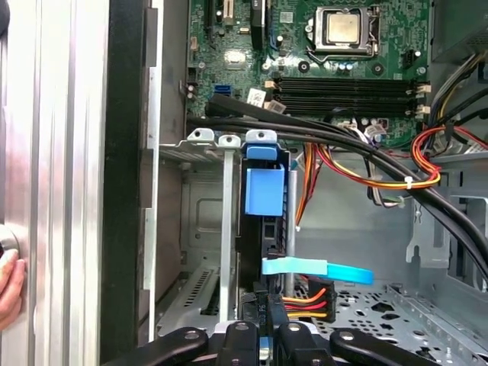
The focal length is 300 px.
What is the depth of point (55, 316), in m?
0.337
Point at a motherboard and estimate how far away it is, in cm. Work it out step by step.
Position in the image: (319, 56)
Opposite edges: (188, 69), (427, 74)
Span in pixels = √((427 − 188)² + (74 − 69)²) = 239 px
Real span ≈ 24.3 cm
Depth = focal length × real span ÷ span in pixels = 300 × 24.3 ÷ 239 = 30.5 cm
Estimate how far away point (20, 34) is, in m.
0.338
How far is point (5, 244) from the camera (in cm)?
33.1
